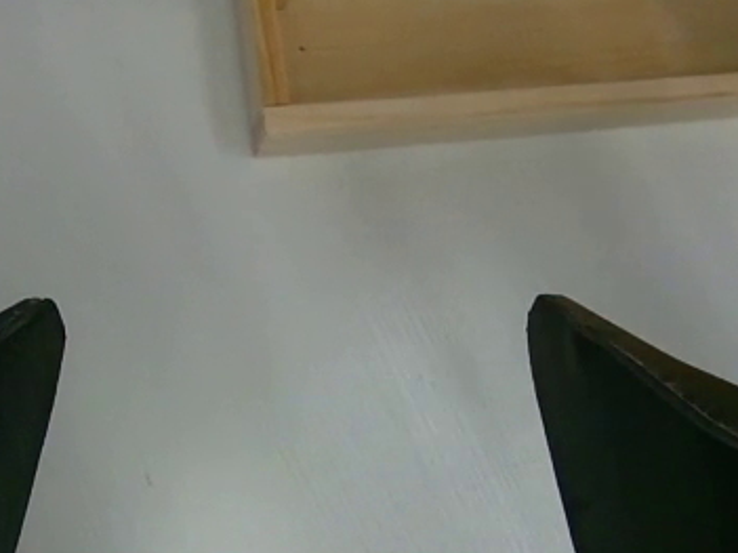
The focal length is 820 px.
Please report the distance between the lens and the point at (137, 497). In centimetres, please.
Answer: Roughly 45.8 centimetres from the viewpoint.
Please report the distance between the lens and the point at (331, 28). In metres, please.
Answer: The camera is 0.526 metres from the point at (331, 28).
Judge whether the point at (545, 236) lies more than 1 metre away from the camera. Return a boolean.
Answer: False
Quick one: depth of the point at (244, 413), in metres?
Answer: Looks like 0.480 metres.
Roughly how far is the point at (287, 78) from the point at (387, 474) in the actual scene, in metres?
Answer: Roughly 0.250 metres in a straight line.
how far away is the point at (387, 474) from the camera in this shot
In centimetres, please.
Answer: Approximately 49.8 centimetres.
